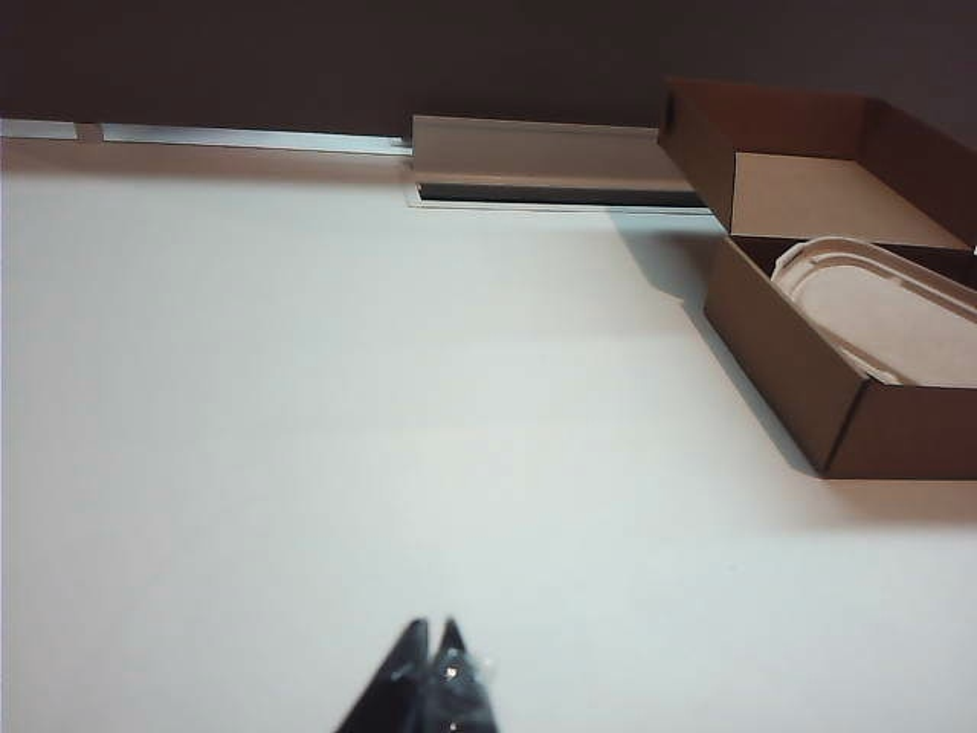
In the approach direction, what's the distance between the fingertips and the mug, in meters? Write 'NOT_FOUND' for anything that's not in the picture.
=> NOT_FOUND
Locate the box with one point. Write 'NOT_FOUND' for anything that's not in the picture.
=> [786, 359]
